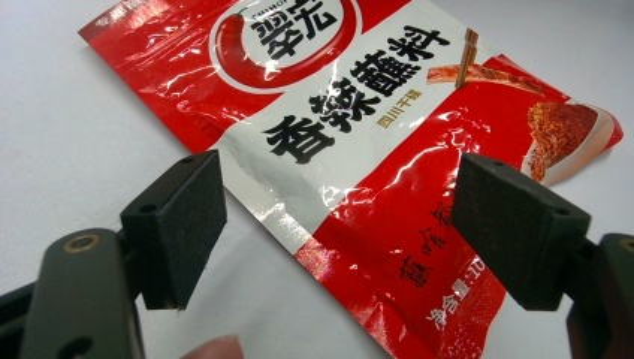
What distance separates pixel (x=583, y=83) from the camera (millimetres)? Roughly 178 millimeters.
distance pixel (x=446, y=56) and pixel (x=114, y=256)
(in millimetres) Around 160 millimeters, point to point.
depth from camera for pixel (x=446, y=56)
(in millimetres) That's 159 millimeters.
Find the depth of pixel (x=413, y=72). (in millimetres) Estimated at 155 millimeters.
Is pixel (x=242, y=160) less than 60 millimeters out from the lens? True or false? false
